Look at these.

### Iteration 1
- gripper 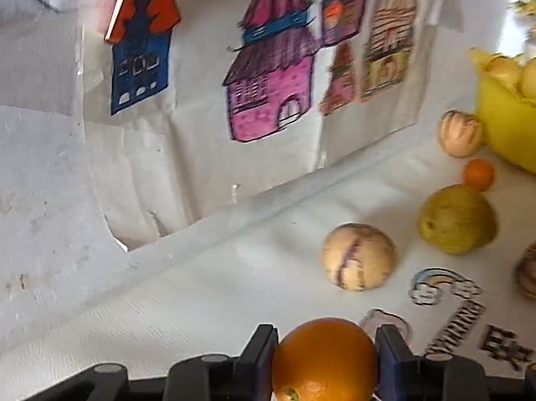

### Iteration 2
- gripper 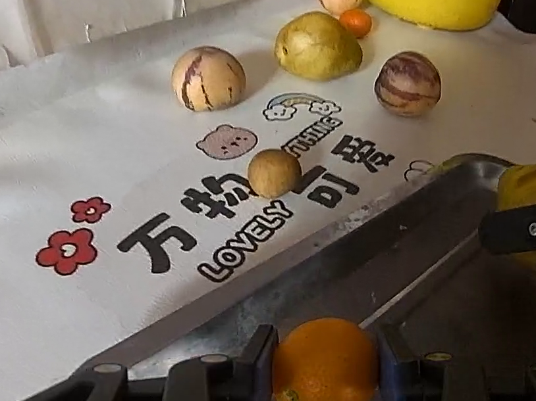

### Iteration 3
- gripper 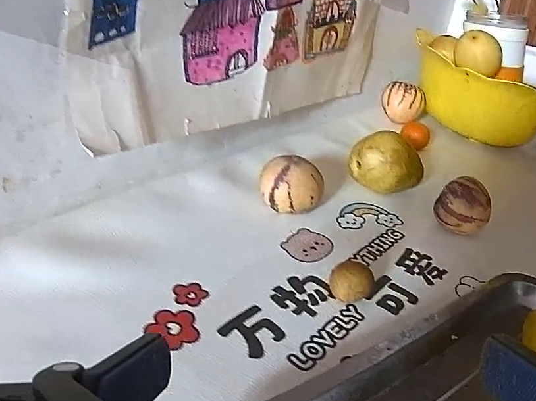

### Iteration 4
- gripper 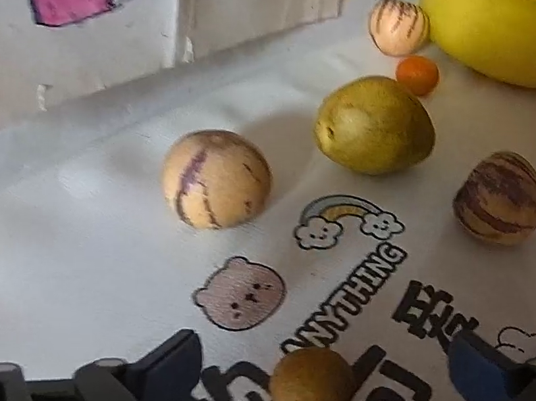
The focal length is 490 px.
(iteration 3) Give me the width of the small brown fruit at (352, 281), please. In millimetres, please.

approximately 30 mm

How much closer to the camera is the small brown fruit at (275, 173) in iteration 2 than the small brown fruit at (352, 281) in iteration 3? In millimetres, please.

49 mm

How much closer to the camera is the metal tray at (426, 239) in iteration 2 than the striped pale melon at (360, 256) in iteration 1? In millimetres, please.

58 mm

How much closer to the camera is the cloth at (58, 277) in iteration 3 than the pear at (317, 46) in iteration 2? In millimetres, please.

79 mm

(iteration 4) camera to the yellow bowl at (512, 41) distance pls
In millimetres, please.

approximately 361 mm

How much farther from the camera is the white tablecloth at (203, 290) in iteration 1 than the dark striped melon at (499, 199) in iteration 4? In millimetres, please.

80 mm

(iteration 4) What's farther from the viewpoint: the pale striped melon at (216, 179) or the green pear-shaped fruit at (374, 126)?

the green pear-shaped fruit

